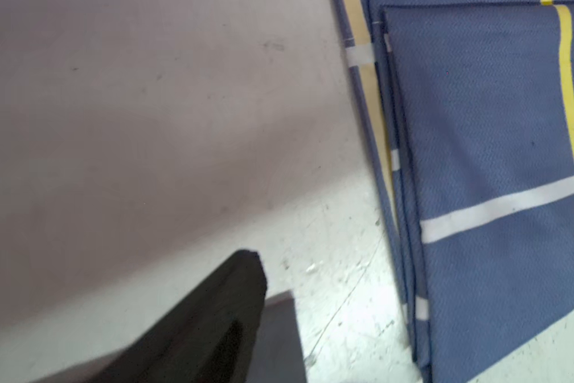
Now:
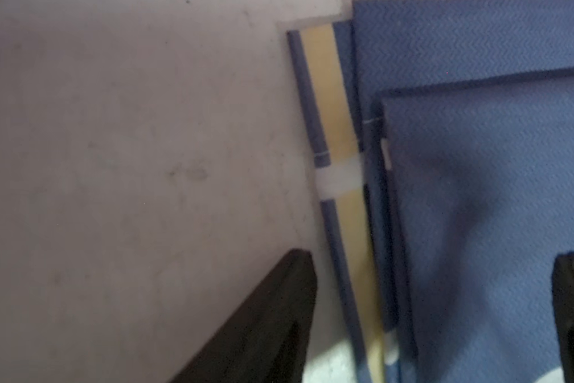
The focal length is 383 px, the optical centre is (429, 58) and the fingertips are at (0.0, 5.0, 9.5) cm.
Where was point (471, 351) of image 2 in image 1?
[447, 167]
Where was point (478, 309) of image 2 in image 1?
[451, 144]
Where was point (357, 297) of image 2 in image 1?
[374, 129]
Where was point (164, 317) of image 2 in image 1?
[264, 127]
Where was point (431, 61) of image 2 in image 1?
out of view
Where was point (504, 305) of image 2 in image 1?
[467, 146]
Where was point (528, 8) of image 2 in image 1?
out of view
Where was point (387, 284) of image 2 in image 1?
[392, 121]
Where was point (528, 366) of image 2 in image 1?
[486, 188]
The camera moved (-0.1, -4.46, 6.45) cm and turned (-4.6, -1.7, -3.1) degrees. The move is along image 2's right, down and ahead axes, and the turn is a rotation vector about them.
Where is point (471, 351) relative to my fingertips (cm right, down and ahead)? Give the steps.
In image 1: (447, 167)
Lens distortion: small
With the camera's turn undone = (447, 167) rotated by (4.6, 1.7, 3.1) degrees = (453, 136)
Disparity in y = 136 − 351 = -215 px
Pixels from centre = 136 − 58 = 78 px
Depth = (focal length × move down − pixels from centre × move ahead) / disparity = (383 × (-4.46) − 78 × 6.45) / (-215) = (-1708.18 − 503.1) / (-215) = -2211.28 / (-215) = 10.3 cm
Right of the camera ≈ 1.1 cm
Down from the camera ≈ 7.4 cm
Offset = (right, down, depth) − fingertips = (1.1, 7.4, 10.3) − (0.0, 5.0, 9.5) = (1.1, 2.4, 0.8) cm
Is that point where the fingertips would close? no
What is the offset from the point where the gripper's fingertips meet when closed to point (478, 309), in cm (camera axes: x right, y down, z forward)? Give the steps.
In image 1: (451, 144)
Lens distortion: small
With the camera's turn undone = (451, 144) rotated by (4.6, 1.7, 3.1) degrees = (458, 114)
Disparity in y = 114 − 309 = -195 px
Pixels from centre = 114 − 58 = 56 px
Depth = (focal length × move down − pixels from centre × move ahead) / disparity = (383 × (-4.46) − 56 × 6.45) / (-195) = (-1708.18 − 361.2) / (-195) = -2069.38 / (-195) = 10.6 cm
Right of the camera ≈ 1.3 cm
Down from the camera ≈ 6.5 cm
Offset = (right, down, depth) − fingertips = (1.3, 6.5, 10.6) − (0.0, 5.0, 9.5) = (1.3, 1.5, 1.1) cm
Is that point where the fingertips would close? maybe
